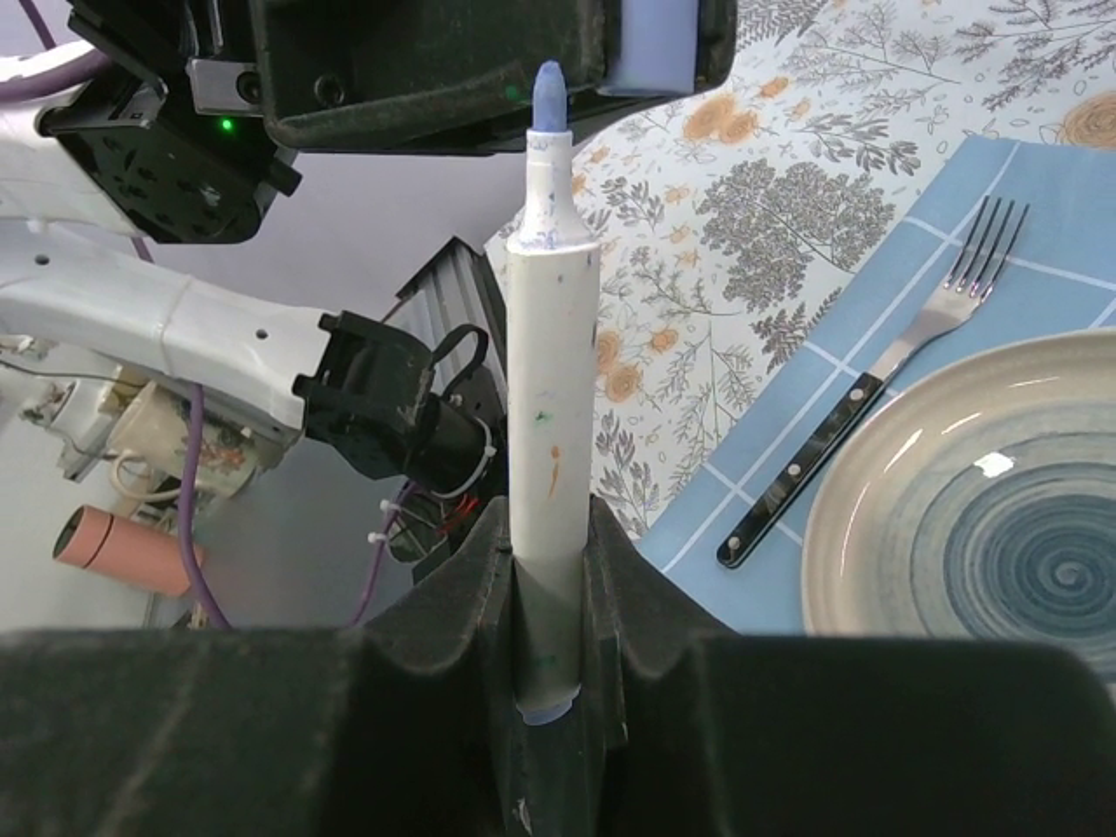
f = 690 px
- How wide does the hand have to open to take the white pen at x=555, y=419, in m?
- I'd put it at 0.012 m.
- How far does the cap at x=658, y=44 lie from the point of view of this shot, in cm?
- It's 8.2 cm away.
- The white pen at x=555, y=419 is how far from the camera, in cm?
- Depth: 9.8 cm.
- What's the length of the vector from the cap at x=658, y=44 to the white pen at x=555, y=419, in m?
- ~0.049 m
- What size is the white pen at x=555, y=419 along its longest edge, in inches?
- I'd put the white pen at x=555, y=419 at 3.9 in.
